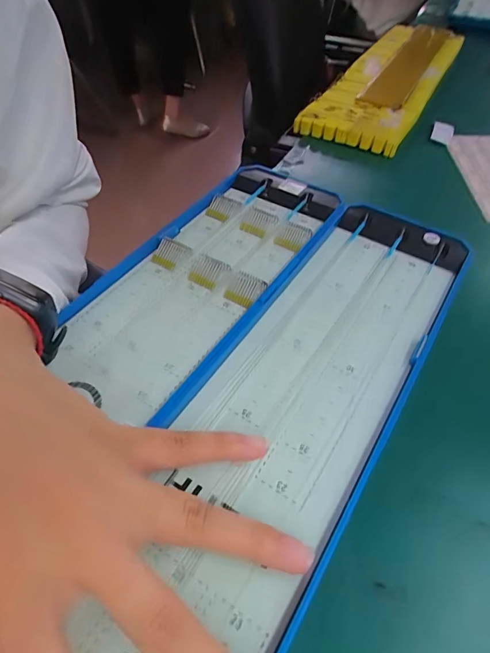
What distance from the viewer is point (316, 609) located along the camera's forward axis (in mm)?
477

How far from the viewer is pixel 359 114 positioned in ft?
1.27

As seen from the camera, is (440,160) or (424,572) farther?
(424,572)

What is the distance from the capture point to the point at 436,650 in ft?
1.45

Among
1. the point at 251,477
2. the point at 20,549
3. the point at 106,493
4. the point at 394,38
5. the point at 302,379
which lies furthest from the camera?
the point at 394,38

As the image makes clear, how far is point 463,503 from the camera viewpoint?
0.46 m

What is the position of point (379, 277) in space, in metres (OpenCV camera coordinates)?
(0.082, -0.030, 0.251)

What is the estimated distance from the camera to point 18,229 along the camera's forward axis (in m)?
0.24

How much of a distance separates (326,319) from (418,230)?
0.328 feet

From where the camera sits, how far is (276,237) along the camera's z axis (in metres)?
0.27

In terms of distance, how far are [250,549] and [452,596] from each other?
0.44 m

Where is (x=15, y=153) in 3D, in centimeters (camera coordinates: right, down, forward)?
(-13.1, -9.9, 23.7)

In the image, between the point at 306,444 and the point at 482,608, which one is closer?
the point at 306,444

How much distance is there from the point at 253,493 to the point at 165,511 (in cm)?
4.1

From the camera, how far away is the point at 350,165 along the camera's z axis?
1.200 feet

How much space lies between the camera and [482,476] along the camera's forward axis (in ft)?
1.50

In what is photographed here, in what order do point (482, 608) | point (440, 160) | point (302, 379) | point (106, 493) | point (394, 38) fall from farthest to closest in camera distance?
point (394, 38), point (482, 608), point (440, 160), point (302, 379), point (106, 493)

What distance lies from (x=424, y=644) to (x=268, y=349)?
0.44 meters

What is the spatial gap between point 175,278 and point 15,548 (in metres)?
0.16

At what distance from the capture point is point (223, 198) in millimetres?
299

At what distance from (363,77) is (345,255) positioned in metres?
0.28

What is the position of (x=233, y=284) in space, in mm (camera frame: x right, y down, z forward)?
(-7, -25, 244)

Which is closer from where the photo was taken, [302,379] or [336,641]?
[302,379]
